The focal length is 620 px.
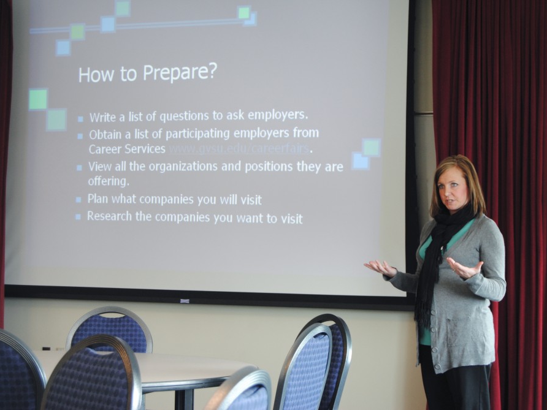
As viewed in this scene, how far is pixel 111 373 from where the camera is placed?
1550mm

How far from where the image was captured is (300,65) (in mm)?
4052

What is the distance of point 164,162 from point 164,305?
0.97 metres

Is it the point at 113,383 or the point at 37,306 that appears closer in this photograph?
the point at 113,383

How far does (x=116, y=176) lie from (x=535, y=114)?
273 centimetres

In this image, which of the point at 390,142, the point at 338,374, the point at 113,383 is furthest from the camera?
the point at 390,142

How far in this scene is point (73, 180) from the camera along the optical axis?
4.38 m

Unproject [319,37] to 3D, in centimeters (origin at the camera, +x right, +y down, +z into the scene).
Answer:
(30, -108, 401)

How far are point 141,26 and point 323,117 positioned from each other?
1453 millimetres

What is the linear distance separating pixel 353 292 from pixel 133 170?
1708 millimetres

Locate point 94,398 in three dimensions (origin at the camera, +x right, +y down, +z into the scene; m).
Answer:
(-0.45, 0.48, 1.56)

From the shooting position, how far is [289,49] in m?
4.08

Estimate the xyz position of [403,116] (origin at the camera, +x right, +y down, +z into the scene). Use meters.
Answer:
(0.81, -0.55, 3.86)

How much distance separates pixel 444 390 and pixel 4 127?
133 inches

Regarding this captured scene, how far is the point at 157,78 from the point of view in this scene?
430 cm

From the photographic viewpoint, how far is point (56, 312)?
4.37 meters

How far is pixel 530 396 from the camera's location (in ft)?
11.3

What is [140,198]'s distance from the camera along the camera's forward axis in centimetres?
425

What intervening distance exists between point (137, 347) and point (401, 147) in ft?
6.44

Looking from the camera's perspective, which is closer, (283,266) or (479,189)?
(479,189)

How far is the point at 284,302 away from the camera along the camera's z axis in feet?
13.0

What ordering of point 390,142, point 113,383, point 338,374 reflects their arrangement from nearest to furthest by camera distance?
1. point 113,383
2. point 338,374
3. point 390,142
